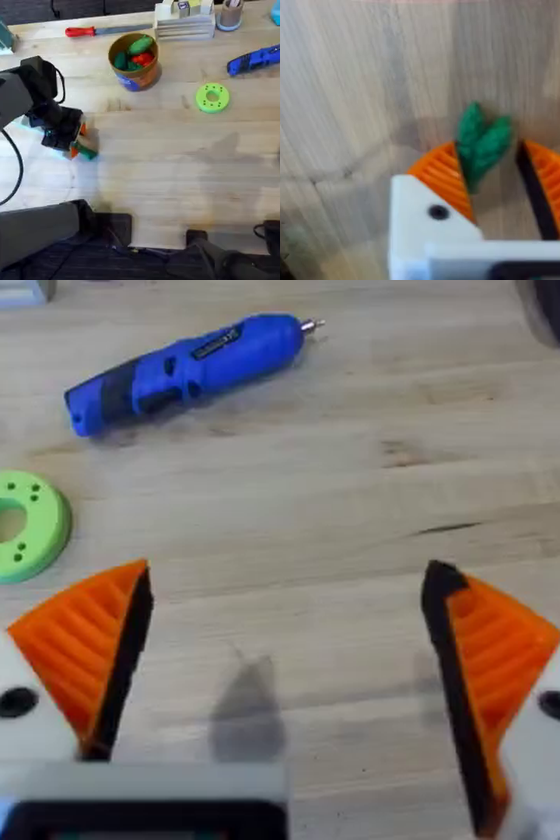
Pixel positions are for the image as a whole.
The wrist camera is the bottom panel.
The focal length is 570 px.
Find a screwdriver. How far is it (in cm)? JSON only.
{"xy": [184, 374], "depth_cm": 45.3}
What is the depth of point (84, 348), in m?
0.508
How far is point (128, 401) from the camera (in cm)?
45.1
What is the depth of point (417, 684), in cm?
40.3
